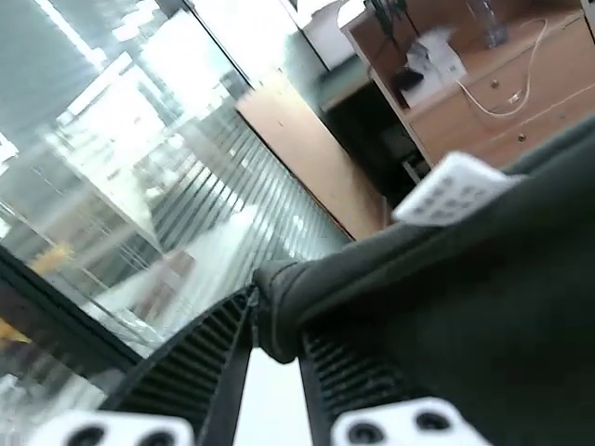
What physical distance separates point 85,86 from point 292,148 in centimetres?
101.7

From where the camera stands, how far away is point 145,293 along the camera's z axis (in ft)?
3.435

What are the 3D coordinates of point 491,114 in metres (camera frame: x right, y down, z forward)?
(0.886, -0.494, 1.930)

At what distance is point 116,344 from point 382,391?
0.798 metres

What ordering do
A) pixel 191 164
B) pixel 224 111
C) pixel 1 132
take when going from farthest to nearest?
pixel 224 111 > pixel 191 164 > pixel 1 132

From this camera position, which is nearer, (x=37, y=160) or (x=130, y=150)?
(x=37, y=160)

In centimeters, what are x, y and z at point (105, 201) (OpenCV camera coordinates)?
(-49.1, -5.5, 107.6)

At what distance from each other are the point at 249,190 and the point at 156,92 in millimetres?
480

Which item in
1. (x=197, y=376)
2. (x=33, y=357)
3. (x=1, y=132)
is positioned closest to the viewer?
(x=197, y=376)

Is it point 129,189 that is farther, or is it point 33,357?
point 129,189

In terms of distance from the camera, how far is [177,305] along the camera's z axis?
3.651ft

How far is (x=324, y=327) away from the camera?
113 millimetres

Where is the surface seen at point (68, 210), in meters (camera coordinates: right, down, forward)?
(-0.529, -0.028, 0.973)

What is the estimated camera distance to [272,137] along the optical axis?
192.3cm

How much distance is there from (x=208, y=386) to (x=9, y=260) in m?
0.780

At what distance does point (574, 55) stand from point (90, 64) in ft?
6.083

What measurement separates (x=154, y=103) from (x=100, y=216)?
517mm

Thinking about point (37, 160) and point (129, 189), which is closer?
point (37, 160)

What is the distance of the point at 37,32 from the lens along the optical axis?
111.0cm

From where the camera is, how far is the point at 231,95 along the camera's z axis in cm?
182.2

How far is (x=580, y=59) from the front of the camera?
175.8cm

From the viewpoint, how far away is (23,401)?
677mm

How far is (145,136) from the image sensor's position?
1.299 m
